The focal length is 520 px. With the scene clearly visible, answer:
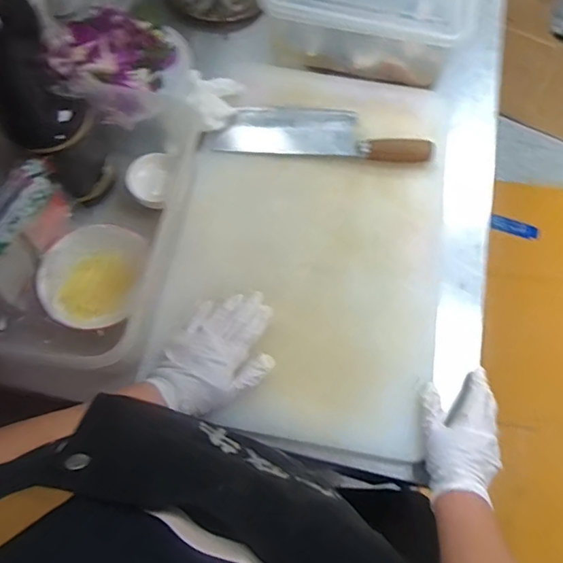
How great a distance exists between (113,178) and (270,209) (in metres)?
0.215

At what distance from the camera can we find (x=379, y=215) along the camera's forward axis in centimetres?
69.0

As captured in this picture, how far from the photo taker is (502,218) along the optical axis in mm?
1579

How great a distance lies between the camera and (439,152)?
2.408 feet

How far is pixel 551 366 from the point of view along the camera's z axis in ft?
4.497

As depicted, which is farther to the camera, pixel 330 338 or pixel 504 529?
pixel 504 529

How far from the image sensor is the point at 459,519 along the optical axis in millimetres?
487

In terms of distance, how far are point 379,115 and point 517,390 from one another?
954mm

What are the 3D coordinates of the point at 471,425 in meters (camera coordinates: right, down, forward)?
(0.208, 0.158, 0.567)

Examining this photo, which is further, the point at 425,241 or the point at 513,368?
the point at 513,368

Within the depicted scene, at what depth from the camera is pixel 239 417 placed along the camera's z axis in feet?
1.900

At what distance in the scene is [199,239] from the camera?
2.146ft

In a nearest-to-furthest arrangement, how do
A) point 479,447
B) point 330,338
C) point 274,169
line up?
point 479,447, point 330,338, point 274,169

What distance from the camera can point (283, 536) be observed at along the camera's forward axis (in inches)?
10.91

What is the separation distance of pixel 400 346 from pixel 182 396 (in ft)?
0.881

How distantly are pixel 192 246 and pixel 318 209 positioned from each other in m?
0.173

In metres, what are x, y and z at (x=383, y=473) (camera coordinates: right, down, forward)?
(0.116, 0.219, 0.589)

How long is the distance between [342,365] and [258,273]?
6.03 inches

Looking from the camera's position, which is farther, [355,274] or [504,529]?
[504,529]

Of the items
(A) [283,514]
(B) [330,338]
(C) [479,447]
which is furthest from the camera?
(B) [330,338]

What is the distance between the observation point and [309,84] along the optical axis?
77.6 centimetres

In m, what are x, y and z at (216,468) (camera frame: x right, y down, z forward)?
(-0.040, 0.115, 0.318)

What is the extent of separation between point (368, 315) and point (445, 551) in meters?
0.273
